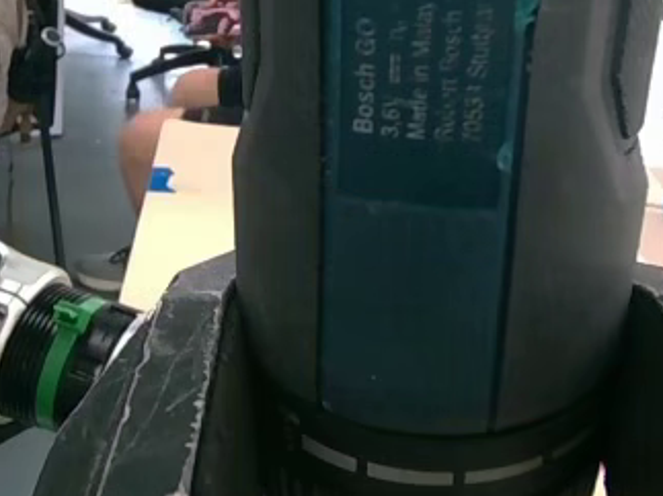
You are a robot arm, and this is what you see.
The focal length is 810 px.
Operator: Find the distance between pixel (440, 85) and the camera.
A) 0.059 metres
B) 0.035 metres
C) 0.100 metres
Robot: A
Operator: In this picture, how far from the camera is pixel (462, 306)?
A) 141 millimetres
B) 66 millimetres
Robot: B
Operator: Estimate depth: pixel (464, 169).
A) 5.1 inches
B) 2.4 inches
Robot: B
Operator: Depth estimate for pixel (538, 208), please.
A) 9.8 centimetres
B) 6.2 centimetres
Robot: B
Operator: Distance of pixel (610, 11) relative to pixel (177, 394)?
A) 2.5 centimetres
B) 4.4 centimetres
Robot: B
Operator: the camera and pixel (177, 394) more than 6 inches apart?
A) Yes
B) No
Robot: B
